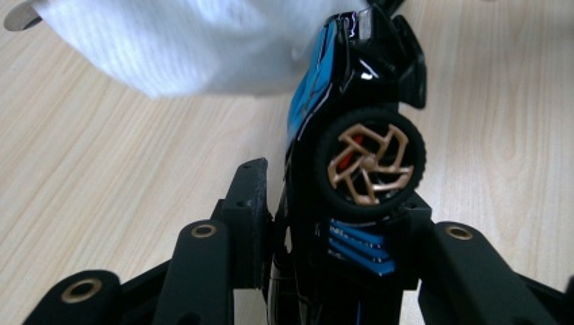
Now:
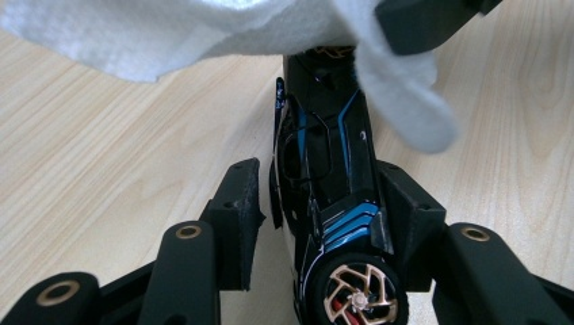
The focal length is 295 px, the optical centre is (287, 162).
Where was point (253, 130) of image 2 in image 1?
hidden
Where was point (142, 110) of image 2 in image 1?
[116, 242]
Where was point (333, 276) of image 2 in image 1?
moved
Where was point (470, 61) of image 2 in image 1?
[433, 128]
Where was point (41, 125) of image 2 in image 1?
[15, 277]
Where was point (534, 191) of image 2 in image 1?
hidden
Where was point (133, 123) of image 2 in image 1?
[109, 260]
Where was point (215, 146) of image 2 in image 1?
hidden
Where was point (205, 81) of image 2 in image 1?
[172, 196]
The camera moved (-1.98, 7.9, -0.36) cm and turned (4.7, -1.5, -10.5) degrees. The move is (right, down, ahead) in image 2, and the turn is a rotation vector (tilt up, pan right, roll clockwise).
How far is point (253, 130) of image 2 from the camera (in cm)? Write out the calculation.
Same point in image 1: hidden, so can't triangulate
Depth by eye ≈ 17.5 cm
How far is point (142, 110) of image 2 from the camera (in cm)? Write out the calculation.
Same point in image 1: (116, 242)
Lens distortion: small
With the camera's turn undone = (116, 242) rotated by (-4.7, 1.5, 10.5) degrees = (109, 235)
Shift in y = 235 − 110 = 125 px
Pixels from centre = 235 − 162 = 73 px
Depth = (focal length × move down − pixels from centre × move ahead) ÷ shift = (295 × 7.9 − 73 × (-0.36)) ÷ 125 = (2330.5 − (-26.28)) ÷ 125 = 2356.78 ÷ 125 = 18.9 cm
